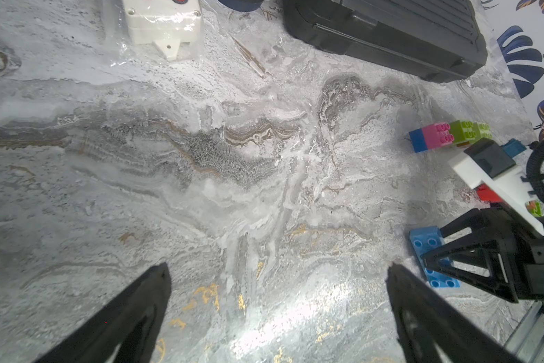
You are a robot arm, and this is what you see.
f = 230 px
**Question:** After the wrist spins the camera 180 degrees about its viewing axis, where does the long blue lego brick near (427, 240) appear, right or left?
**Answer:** left

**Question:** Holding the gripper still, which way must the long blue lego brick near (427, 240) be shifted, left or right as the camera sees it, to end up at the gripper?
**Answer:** left

